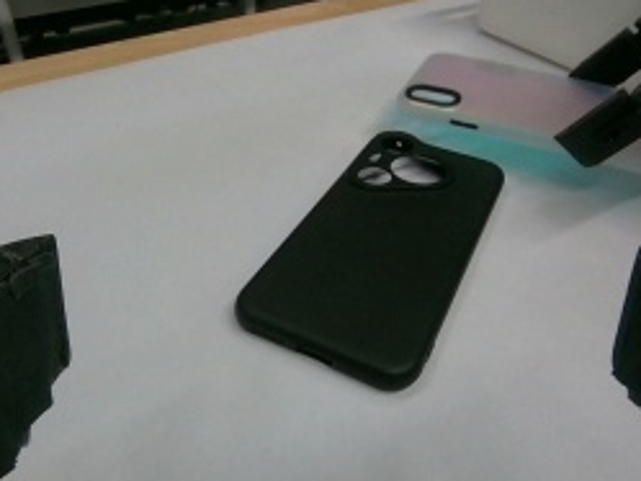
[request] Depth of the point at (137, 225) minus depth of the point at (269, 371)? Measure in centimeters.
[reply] 5.8 centimeters
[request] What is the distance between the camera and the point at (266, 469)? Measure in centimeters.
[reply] 18.0 centimeters
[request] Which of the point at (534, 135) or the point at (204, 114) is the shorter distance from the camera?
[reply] the point at (534, 135)
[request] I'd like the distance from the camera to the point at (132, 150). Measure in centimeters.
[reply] 31.8 centimeters
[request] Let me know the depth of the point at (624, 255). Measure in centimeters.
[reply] 27.5 centimeters
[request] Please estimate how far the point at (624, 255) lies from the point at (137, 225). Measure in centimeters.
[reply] 23.5 centimeters
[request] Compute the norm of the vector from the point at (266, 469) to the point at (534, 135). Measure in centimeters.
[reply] 22.6 centimeters
